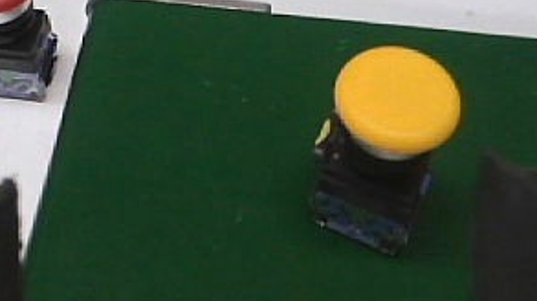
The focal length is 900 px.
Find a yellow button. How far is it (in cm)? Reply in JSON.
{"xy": [398, 100], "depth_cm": 27.3}
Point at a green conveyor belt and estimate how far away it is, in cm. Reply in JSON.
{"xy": [175, 241], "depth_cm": 32.1}
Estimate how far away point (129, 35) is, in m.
0.38
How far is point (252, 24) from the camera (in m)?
0.39
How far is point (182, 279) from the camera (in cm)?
31.2
